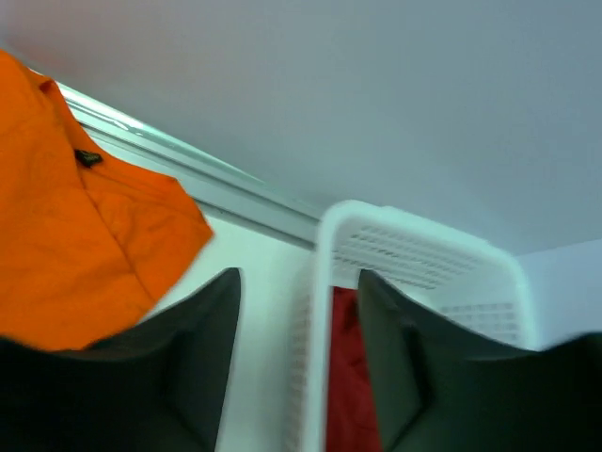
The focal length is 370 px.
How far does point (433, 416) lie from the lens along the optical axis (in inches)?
2.37

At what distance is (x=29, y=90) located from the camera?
264mm

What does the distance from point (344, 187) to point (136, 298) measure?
0.667 feet

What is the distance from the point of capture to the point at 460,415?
0.182ft

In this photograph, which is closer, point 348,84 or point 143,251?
point 348,84

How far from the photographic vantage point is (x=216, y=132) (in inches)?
12.10

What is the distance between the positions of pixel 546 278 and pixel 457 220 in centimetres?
12.0

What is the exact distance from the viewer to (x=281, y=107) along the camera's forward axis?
0.858 ft

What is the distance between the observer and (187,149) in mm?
339

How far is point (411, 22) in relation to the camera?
7.25 inches

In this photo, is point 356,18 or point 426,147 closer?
point 356,18

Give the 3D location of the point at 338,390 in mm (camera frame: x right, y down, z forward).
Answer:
(32, 133, 296)

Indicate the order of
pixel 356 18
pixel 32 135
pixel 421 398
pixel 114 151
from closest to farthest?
pixel 421 398 → pixel 356 18 → pixel 32 135 → pixel 114 151

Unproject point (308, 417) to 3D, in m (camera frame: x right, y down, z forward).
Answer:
(0.007, 0.126, 0.241)

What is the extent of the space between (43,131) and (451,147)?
29.7 cm

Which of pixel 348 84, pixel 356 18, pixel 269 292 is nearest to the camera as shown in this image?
pixel 356 18

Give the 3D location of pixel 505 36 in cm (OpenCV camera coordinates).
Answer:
(10.3, -9.3, 18.2)

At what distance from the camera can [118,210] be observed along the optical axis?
0.931ft

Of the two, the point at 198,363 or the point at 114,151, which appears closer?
the point at 198,363

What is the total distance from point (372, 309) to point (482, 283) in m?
0.352

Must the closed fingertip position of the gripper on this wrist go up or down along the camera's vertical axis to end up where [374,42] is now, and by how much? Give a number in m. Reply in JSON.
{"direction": "up", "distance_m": 0.119}

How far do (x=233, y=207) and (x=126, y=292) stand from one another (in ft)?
0.406

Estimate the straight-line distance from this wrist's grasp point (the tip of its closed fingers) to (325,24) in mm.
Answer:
135

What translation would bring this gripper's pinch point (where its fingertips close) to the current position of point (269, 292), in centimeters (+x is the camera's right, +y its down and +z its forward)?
(-2.7, 4.3, 20.0)

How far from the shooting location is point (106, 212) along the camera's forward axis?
0.920 ft

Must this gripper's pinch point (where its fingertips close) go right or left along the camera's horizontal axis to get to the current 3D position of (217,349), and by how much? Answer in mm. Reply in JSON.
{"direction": "left", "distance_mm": 23}

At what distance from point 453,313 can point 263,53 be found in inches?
14.38
